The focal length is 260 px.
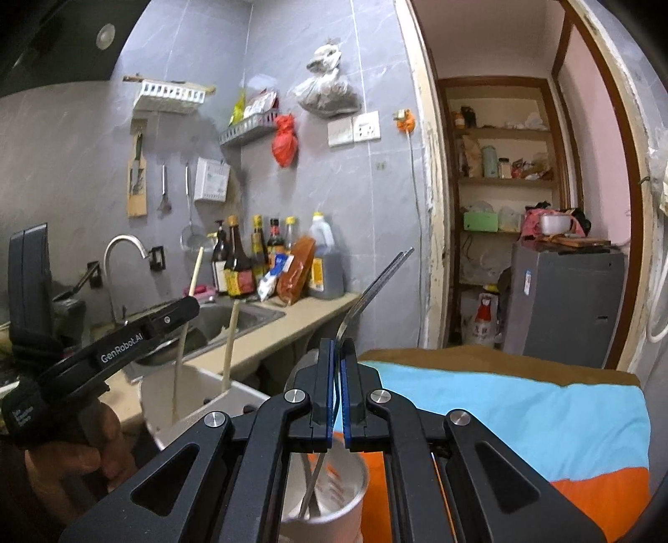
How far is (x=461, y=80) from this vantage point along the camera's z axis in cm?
130.6

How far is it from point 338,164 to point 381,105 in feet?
0.753

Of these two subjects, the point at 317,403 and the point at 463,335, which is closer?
the point at 317,403

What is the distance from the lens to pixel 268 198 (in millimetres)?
914

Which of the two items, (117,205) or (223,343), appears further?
(117,205)

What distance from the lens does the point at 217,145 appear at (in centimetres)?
85.3

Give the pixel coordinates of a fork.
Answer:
(376, 280)

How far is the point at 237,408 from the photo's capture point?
0.159m

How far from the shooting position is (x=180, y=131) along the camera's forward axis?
705 millimetres

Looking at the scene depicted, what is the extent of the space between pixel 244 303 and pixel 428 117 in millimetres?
757

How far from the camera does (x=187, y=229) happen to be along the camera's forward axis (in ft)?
2.637

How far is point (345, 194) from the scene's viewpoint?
0.740 meters

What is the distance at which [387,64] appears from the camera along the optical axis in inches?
21.87

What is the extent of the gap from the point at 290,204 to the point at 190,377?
2.504ft

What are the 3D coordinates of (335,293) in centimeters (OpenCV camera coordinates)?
(1.3, 4.2, 75.2)

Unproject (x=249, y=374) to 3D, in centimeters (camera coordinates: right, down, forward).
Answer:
(-15.9, 18.4, 45.6)

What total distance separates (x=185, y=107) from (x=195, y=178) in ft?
0.915

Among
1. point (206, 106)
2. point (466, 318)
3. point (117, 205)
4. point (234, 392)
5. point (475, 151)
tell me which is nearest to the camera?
point (234, 392)
